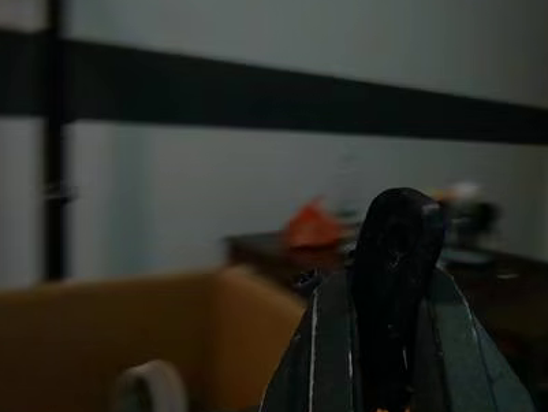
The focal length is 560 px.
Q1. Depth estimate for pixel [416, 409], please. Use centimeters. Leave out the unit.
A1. 8.1

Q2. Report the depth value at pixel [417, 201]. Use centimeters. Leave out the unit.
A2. 8.4

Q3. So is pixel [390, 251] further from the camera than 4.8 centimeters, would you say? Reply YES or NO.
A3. YES

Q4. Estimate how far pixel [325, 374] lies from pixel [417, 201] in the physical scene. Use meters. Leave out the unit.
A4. 0.029

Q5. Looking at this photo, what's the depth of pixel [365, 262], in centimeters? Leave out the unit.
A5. 9.2

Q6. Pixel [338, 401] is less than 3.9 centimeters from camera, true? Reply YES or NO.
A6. NO

